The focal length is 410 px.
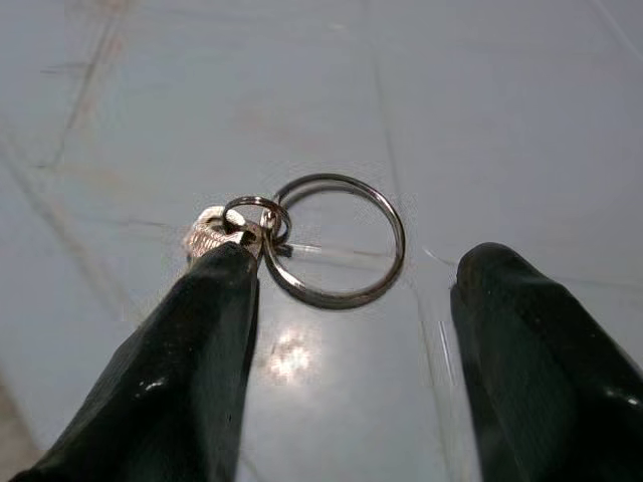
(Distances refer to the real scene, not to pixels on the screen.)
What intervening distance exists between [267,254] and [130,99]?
8.4 centimetres

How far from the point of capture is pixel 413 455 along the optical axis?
0.293 ft

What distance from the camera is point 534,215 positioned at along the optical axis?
12.8 cm

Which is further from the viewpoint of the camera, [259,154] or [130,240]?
[259,154]

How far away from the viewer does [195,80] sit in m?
0.153

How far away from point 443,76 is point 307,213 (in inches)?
3.51

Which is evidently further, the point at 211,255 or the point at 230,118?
the point at 230,118

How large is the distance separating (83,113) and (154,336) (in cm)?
11.3

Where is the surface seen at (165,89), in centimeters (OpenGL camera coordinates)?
(-5.8, 5.4, -15.0)

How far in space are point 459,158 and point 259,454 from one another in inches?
4.31

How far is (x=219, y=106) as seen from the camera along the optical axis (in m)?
0.146

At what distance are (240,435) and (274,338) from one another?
0.077 ft

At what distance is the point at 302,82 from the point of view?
6.14 inches

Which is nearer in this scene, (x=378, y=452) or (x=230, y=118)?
(x=378, y=452)

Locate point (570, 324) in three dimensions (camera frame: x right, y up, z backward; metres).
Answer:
(0.040, -0.015, -0.065)

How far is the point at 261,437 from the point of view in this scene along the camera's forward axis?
0.292 ft

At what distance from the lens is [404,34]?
178mm

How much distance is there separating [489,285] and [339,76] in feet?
0.353

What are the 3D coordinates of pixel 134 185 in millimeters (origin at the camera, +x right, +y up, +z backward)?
(-58, 15, -125)

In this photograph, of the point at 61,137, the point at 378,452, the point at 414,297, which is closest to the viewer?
the point at 378,452

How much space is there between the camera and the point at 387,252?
0.117 meters

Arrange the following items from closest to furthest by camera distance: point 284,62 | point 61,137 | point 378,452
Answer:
point 378,452
point 61,137
point 284,62

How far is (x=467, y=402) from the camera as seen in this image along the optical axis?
0.096m
